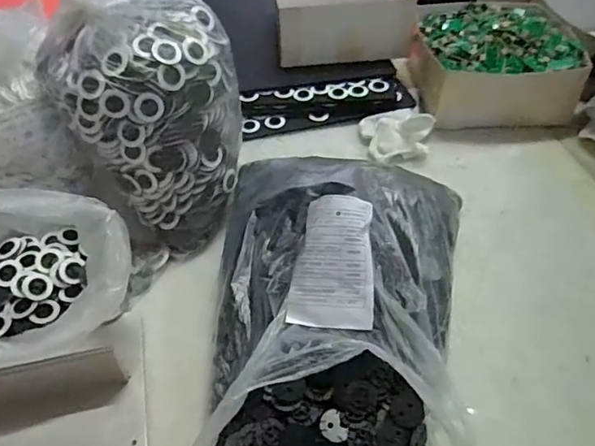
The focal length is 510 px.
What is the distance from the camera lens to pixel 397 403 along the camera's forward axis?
0.425 metres

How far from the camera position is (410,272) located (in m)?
0.455

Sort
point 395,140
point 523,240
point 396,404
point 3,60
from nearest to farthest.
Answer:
point 396,404, point 3,60, point 523,240, point 395,140

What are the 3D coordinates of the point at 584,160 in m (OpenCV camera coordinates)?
(0.381, -0.083, 0.680)

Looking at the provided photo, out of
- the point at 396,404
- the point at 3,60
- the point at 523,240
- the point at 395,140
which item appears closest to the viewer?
the point at 396,404

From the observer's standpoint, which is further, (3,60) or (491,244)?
(491,244)

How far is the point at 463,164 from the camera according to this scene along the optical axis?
2.230 feet

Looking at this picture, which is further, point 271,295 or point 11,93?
point 11,93

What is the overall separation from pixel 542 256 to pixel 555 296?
0.052m

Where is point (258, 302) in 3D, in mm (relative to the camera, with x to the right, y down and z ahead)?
(-34, 70, 448)

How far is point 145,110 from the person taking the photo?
1.545ft

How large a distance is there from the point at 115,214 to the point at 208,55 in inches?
7.00

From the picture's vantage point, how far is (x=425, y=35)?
0.748 metres

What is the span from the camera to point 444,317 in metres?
0.461

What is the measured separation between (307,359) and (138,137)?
270 millimetres

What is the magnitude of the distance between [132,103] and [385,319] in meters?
0.296

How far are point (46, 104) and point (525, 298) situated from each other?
1.772 ft

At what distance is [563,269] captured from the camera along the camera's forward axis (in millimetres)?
566

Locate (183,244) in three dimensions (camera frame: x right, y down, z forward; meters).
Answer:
(-0.126, 0.023, 0.560)

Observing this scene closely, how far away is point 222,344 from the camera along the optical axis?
0.449 metres

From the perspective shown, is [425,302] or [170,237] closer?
[425,302]

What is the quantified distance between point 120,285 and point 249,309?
111mm

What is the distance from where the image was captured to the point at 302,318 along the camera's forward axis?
0.430 meters
